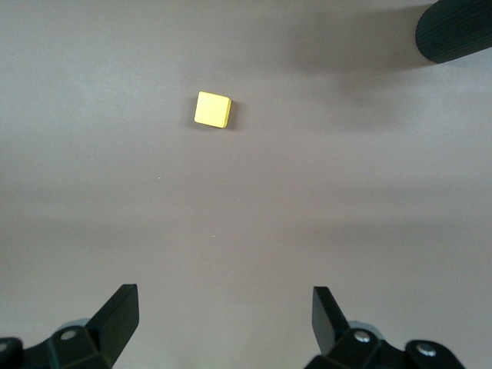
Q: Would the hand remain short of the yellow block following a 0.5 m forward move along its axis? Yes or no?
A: No
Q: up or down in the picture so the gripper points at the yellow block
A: Up
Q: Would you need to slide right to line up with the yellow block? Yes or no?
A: No
